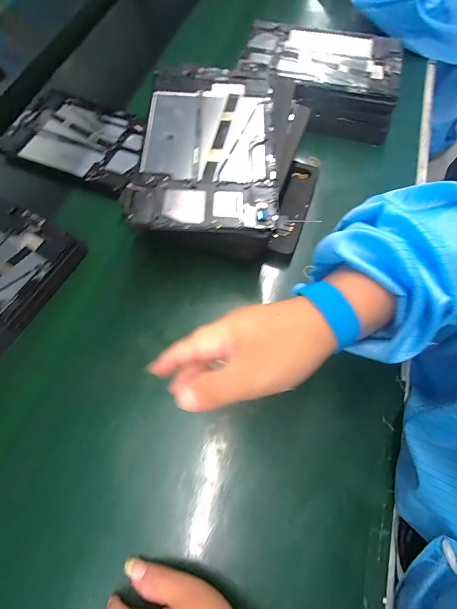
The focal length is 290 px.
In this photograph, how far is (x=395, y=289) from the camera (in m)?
0.18

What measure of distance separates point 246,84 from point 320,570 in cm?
52.8

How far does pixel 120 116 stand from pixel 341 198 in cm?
38.4

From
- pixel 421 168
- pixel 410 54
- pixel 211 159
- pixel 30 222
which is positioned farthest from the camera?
pixel 410 54

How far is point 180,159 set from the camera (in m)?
0.32

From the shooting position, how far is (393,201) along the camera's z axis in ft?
0.80

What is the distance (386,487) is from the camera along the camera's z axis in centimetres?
28.9

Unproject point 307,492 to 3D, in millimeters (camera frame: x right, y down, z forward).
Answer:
(78, 187, 291)

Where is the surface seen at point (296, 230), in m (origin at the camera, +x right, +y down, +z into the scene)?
(0.090, -0.098, 0.387)

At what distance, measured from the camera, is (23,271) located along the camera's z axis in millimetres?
370

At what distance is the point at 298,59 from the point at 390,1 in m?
0.25

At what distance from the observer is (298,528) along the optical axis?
0.909 ft

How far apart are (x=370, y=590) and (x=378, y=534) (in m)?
0.04

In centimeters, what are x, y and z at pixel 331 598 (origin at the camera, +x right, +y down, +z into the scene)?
(8.9, 25.3, 25.3)

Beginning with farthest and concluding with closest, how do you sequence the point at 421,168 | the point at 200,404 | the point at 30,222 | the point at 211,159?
the point at 421,168, the point at 30,222, the point at 211,159, the point at 200,404

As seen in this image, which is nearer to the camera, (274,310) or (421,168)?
(274,310)

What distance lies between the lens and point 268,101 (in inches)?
14.14

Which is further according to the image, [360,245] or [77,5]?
[77,5]

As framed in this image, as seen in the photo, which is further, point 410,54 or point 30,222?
point 410,54

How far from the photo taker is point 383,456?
298 millimetres

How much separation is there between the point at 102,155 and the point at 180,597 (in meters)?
0.54

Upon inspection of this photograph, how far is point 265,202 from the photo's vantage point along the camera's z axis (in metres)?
0.30

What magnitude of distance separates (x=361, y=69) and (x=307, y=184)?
0.20 m
